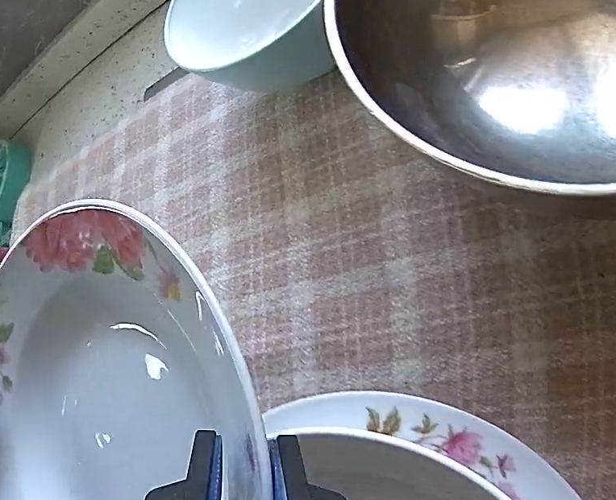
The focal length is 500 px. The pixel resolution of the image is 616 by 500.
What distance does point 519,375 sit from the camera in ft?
0.534

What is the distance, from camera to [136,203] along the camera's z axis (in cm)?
30.2

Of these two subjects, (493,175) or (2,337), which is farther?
(2,337)

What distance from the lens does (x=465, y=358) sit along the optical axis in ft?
0.574

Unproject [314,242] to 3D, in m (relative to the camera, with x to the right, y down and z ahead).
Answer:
(0.003, -0.003, 0.223)

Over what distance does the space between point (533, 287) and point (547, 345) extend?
21 mm

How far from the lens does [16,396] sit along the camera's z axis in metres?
0.190

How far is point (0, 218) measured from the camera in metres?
0.471

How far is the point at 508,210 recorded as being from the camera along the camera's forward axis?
0.177 metres

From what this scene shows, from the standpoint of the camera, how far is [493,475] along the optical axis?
137 mm

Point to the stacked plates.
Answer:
[462, 497]

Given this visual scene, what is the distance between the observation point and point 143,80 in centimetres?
39.2

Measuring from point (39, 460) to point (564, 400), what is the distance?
8.58 inches

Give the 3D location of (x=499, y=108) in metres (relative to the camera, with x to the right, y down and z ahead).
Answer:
(0.064, -0.048, 0.151)

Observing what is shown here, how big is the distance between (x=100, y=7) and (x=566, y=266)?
428mm

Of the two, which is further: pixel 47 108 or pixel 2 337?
pixel 47 108

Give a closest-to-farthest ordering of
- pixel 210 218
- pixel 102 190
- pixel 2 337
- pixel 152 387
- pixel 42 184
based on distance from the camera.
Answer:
pixel 152 387 < pixel 2 337 < pixel 210 218 < pixel 102 190 < pixel 42 184

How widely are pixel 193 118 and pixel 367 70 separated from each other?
173 millimetres
